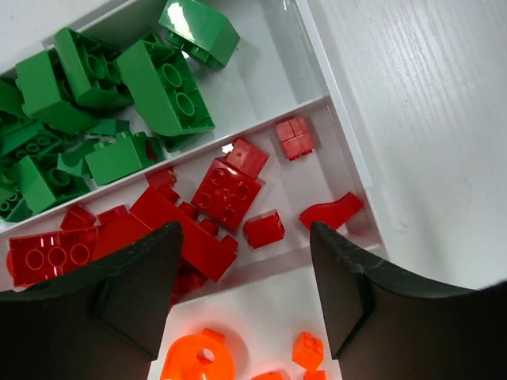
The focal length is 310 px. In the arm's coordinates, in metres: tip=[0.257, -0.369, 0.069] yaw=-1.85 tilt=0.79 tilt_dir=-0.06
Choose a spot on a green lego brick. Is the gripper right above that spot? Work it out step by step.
Green lego brick: pixel (159, 79)
Spot straight below the gripper: (259, 214)
Gap right in the image: about -0.040 m
Gap up in the image: about 0.071 m
Image right, in the arm's axes = (cos(yaw), sin(yaw)) = (cos(-1.85), sin(-1.85)) = (-0.276, -0.961)
Image up, in the arm's axes = (-sin(yaw), cos(yaw)) = (0.961, -0.276)
Move = gap right * image right + gap up * image up = -0.040 * (-0.276, -0.961) + 0.071 * (0.961, -0.276) = (0.079, 0.019) m
Goal = tip + move = (0.257, -0.369) + (0.079, 0.019) = (0.336, -0.350) m
Distance to move = sqrt(0.079^2 + 0.019^2) = 0.081 m
Lined up (within 0.02 m)? 0.081 >= 0.02, so no
